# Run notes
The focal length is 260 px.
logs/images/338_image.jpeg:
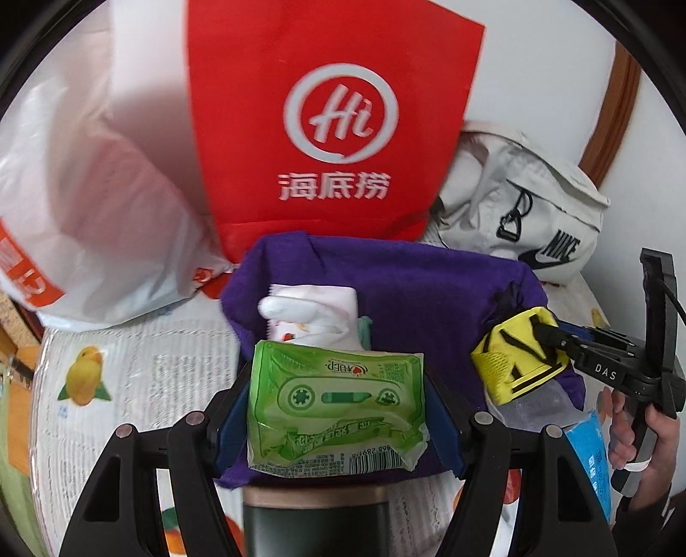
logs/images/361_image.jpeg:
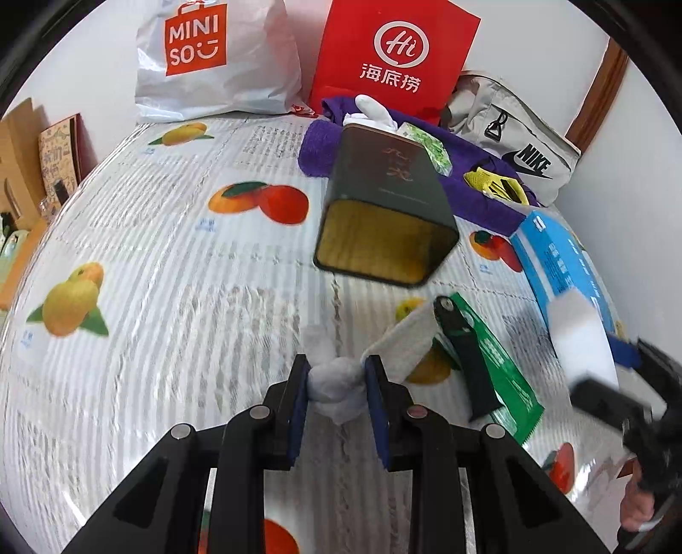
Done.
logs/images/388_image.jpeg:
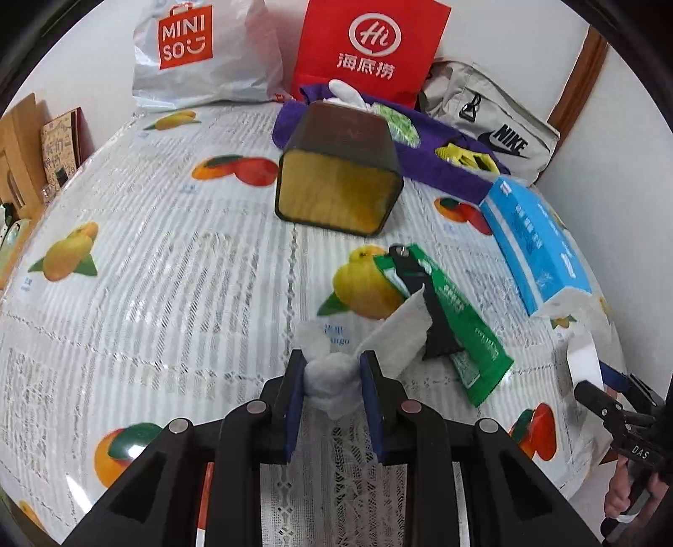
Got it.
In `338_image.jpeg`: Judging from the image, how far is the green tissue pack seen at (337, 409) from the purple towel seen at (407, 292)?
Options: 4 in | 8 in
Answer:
8 in
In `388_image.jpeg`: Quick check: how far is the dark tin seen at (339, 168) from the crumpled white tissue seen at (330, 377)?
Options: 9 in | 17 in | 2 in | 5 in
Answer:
5 in
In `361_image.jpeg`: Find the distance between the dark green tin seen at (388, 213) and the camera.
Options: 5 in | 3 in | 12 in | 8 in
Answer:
5 in
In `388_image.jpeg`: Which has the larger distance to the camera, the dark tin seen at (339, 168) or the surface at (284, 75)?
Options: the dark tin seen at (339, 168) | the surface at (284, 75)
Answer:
the surface at (284, 75)
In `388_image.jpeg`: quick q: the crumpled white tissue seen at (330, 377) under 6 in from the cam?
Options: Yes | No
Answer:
Yes
